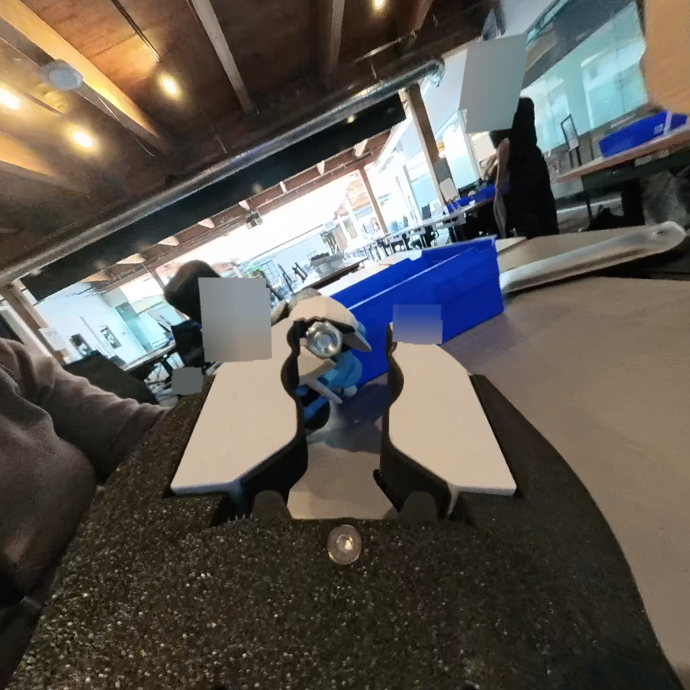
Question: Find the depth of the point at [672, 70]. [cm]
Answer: Approximately 23.8 cm.

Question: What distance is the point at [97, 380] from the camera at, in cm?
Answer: That's 159.3 cm.

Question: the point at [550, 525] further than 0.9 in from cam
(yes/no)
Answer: Yes

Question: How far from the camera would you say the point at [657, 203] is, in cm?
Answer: Depth: 189.5 cm.

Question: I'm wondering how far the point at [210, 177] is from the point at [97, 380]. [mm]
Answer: Roughly 3804 mm in a straight line.

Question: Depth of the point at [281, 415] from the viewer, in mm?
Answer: Maybe 78 mm.

